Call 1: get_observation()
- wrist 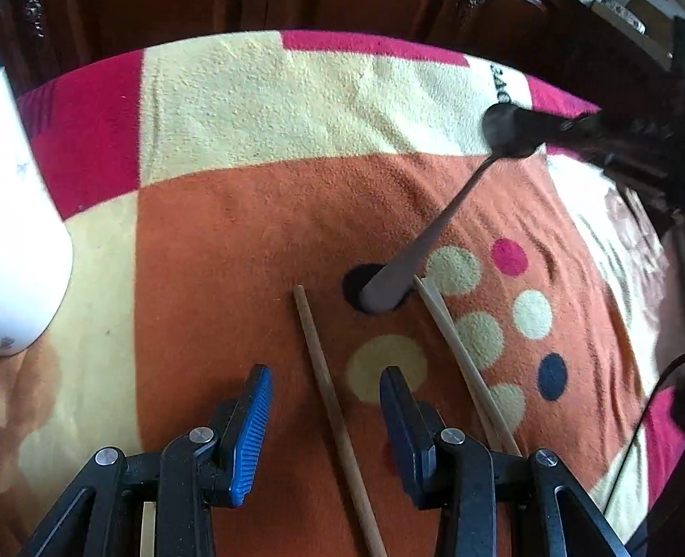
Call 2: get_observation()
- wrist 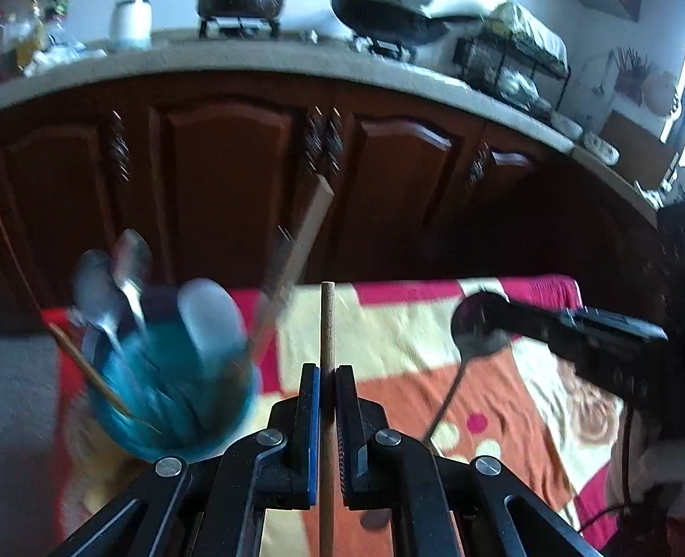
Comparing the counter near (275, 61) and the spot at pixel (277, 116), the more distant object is the spot at pixel (277, 116).
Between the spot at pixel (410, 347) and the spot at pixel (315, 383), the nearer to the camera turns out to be the spot at pixel (315, 383).
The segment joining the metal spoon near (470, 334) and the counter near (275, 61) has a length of fifty-four centimetres.
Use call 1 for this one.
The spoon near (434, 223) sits eighteen centimetres from the camera.
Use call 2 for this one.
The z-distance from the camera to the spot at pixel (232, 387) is twenty centimetres.
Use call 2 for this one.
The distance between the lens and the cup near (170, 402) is twenty-one centimetres.
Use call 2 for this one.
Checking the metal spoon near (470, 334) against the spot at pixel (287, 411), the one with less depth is the spot at pixel (287, 411).
